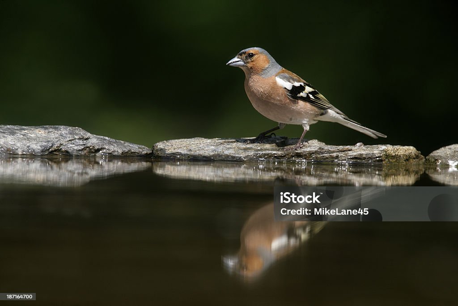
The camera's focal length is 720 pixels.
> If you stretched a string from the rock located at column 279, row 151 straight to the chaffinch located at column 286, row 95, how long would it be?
0.047 m.
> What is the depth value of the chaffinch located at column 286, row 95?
0.591 m.
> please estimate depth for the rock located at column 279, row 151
0.587 m.
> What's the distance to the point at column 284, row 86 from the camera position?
0.591 m.
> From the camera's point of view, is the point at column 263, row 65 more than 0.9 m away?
No.
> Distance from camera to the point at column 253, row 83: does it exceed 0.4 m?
Yes.
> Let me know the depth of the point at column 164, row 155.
0.605 m.
